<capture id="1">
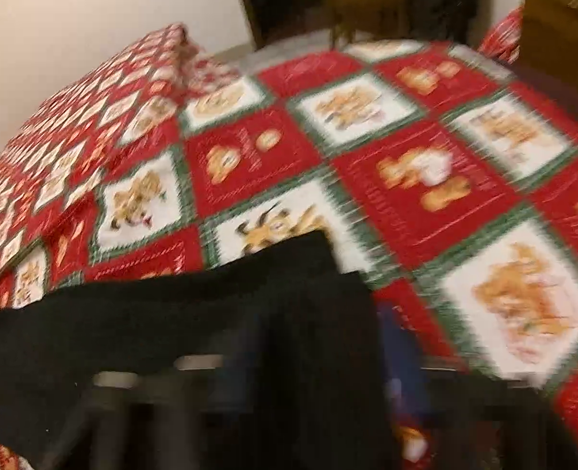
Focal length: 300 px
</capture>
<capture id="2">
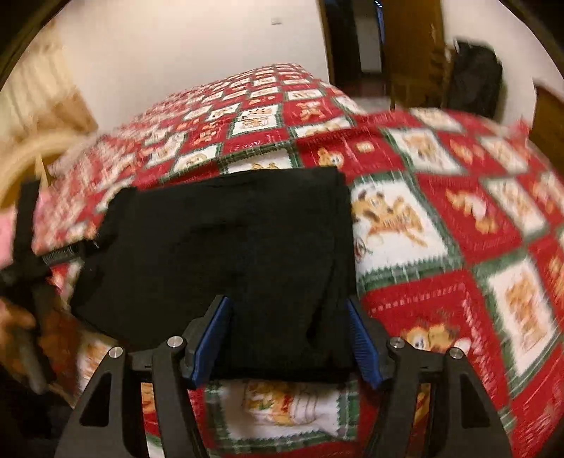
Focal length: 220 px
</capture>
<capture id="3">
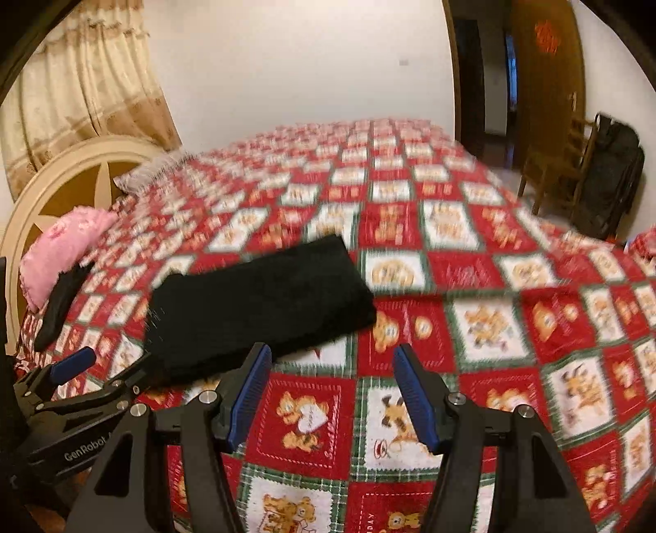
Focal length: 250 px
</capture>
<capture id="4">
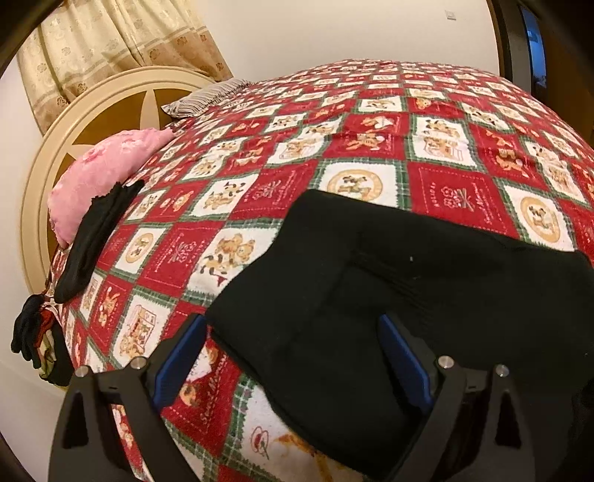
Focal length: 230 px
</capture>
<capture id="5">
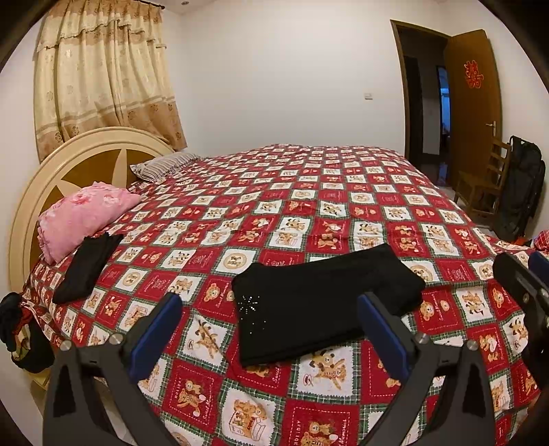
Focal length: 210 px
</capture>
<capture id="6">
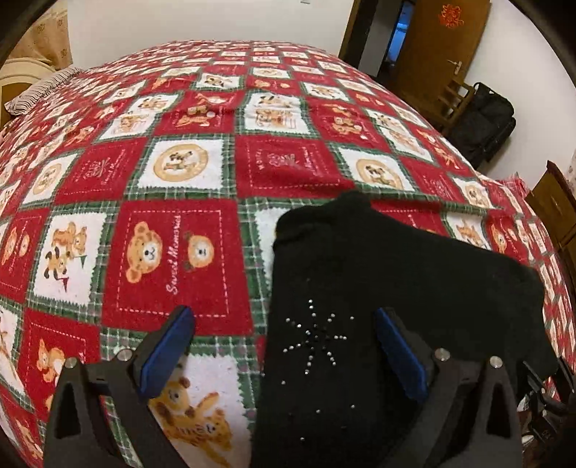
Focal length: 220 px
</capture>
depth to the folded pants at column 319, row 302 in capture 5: 29.1 centimeters.
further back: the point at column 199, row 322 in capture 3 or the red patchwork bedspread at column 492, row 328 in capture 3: The point at column 199, row 322 in capture 3.
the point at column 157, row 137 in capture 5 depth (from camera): 161.0 centimeters.
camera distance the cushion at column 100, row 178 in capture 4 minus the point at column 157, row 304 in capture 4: 35.5 centimeters.
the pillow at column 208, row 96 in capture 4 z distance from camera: 106.7 centimeters.
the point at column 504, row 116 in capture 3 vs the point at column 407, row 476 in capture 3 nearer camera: The point at column 407, row 476 in capture 3.
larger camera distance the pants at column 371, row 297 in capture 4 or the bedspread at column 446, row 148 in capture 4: The bedspread.
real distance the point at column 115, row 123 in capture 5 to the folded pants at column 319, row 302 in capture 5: 183.3 centimeters.
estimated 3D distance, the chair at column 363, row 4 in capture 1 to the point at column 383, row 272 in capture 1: 169.7 centimeters.
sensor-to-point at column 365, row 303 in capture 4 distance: 10.8 centimeters.
